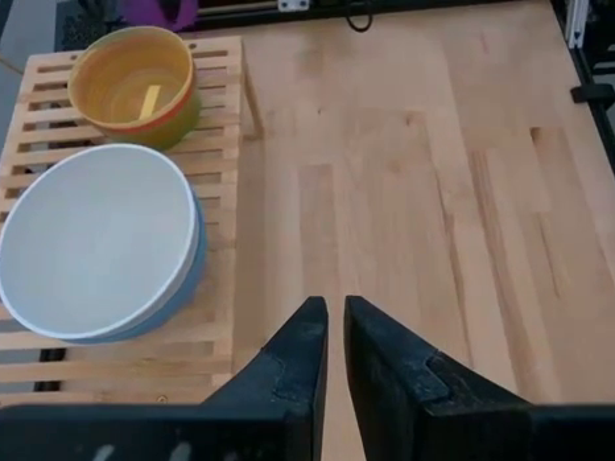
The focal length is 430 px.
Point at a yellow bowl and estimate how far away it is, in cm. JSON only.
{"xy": [136, 60], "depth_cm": 43.7}
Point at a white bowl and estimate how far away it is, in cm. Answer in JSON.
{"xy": [98, 237], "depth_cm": 35.0}
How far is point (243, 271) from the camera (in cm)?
55.2
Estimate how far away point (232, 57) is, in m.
0.473
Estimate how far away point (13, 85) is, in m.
1.836
